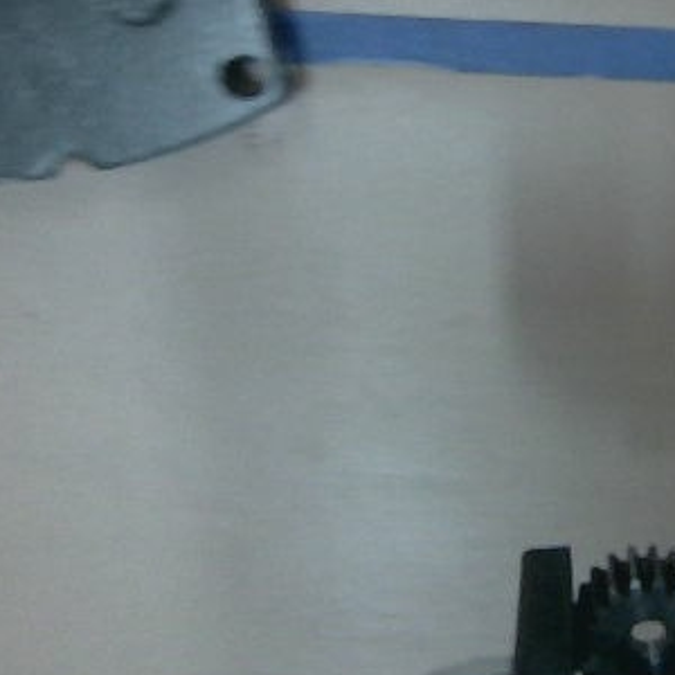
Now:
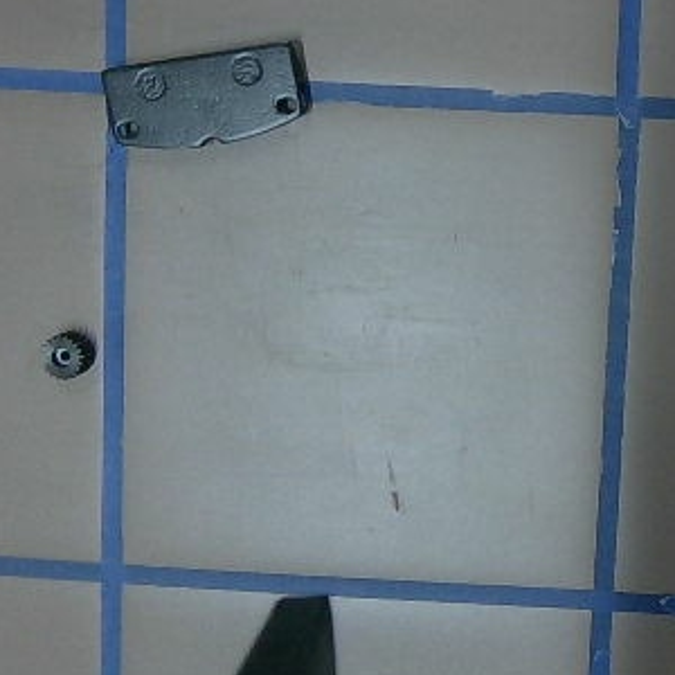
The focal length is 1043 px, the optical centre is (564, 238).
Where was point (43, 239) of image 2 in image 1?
out of view
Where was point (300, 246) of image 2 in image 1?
[303, 393]
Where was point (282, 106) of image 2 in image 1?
[236, 79]
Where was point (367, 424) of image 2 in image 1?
out of view
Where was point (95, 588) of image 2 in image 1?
out of view
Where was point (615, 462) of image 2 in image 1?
out of view
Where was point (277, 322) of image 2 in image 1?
[263, 549]
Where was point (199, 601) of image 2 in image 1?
out of view
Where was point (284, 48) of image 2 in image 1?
out of view
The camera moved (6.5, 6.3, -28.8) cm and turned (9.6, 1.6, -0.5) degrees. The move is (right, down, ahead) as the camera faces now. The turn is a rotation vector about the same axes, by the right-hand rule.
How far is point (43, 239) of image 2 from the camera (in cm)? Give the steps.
In image 1: out of view, so can't triangulate
Estimated depth: about 49.7 cm
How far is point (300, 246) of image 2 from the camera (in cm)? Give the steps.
In image 1: (303, 393)
Lens distortion: small
Without the rotation = (303, 393) rotated by (-9.6, -1.6, 0.5) degrees = (258, 577)
Disparity in y = 577 - 246 = 331 px
Pixels from centre = 577 - 238 = 339 px
Depth = (focal length * move down - pixels from centre * move ahead) / disparity = (1043 * 6.3 - 339 * (-28.8)) / 331 = (6570.9 - (-9763.2)) / 331 = 16334.1 / 331 = 49.3 cm
